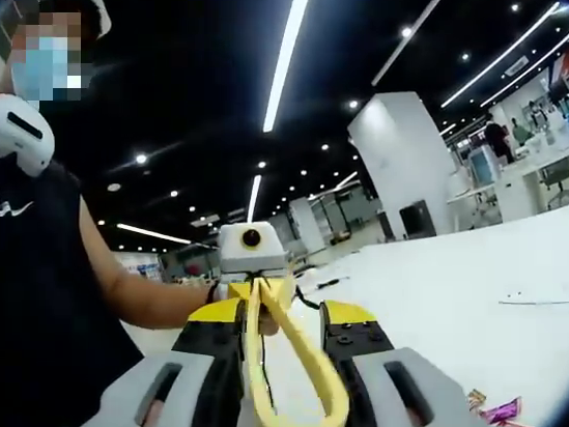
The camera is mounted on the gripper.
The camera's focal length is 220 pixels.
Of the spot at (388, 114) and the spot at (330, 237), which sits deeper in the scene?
the spot at (330, 237)
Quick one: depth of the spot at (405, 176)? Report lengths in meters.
2.71 meters
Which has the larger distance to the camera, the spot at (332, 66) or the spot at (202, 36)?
the spot at (332, 66)
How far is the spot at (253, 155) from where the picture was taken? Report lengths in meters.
3.78 meters
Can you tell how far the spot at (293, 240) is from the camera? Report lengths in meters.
5.67 meters
